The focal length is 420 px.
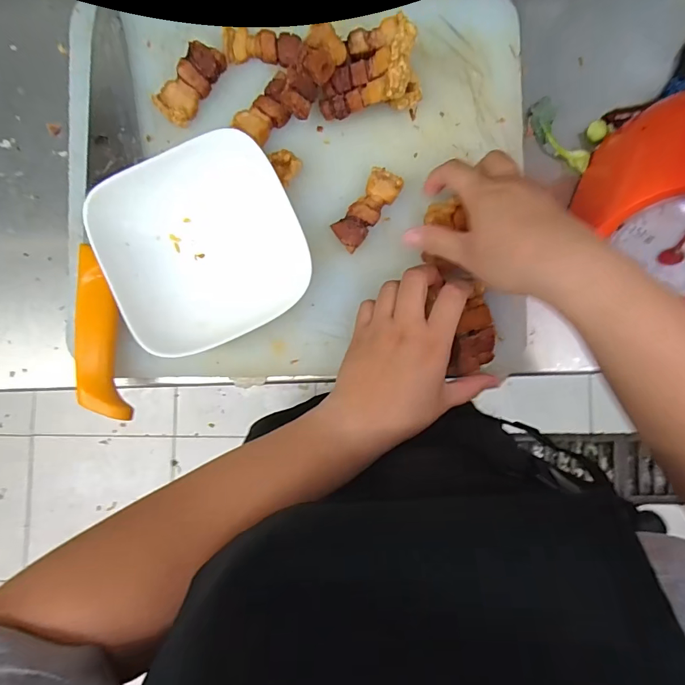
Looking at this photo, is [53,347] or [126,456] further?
[126,456]

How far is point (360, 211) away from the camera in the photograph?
1.148 feet

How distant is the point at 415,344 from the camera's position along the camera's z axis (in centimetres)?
29.5

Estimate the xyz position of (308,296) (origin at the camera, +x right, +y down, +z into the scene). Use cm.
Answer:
(-2.9, -3.9, 36.1)

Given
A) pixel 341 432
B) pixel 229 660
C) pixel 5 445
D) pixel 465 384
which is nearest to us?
pixel 229 660

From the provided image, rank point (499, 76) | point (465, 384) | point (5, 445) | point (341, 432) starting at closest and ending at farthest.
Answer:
1. point (341, 432)
2. point (465, 384)
3. point (499, 76)
4. point (5, 445)

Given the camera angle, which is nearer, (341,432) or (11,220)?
(341,432)

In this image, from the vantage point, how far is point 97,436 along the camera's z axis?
1.207 metres

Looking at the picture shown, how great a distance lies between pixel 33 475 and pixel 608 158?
4.809 feet

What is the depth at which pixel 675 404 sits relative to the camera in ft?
0.744

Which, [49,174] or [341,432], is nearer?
[341,432]

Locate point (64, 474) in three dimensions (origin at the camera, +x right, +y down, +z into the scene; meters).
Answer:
(-0.790, 0.375, 1.206)

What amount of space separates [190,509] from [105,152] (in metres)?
0.300

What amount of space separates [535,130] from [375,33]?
17.0 cm

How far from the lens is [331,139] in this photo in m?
0.369

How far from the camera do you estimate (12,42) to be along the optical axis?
1.287ft

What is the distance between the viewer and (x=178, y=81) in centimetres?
34.9

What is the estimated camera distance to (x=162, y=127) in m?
0.370

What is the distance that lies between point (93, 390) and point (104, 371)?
17 millimetres

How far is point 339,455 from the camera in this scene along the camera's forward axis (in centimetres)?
27.5

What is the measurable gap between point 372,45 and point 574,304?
0.258 meters

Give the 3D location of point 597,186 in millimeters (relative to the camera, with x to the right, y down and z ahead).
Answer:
(225, -137, 373)

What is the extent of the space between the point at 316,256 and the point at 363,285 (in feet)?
0.158
